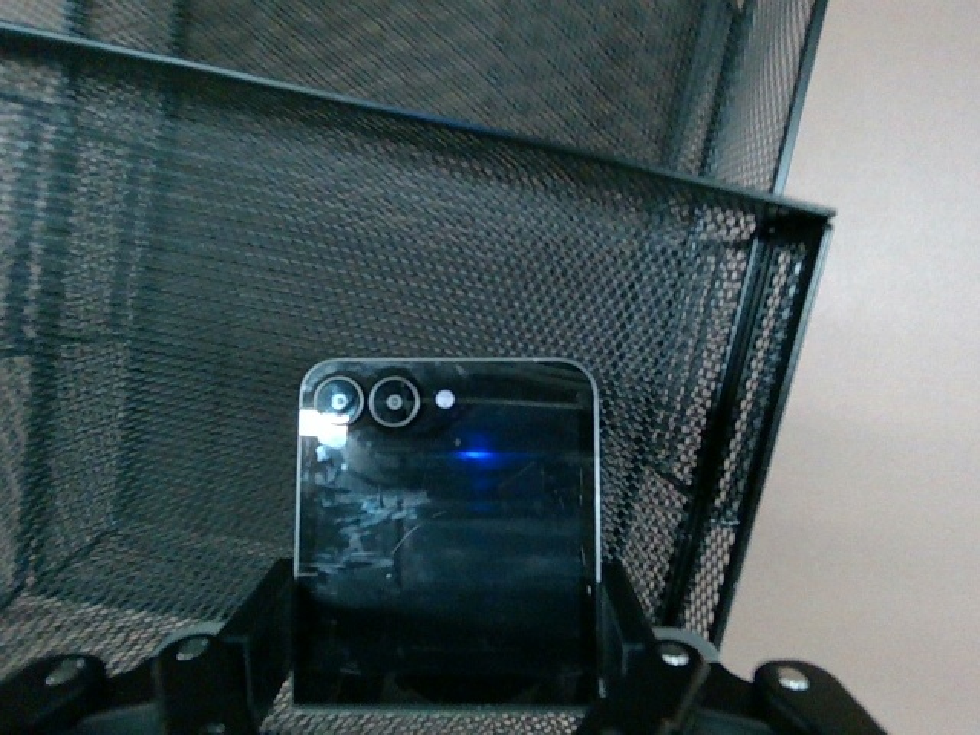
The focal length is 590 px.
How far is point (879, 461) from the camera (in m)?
0.31
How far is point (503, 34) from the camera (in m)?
0.27
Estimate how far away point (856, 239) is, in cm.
29.7
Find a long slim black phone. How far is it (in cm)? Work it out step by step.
Pixel: (447, 473)
Edges: (447, 360), (447, 705)
Size in pixels = 705 - 360 = 345 px
Real size ≈ 8.2 cm
Depth = focal length × real size / size in pixels = 590 × 8.2 / 345 = 14.0 cm
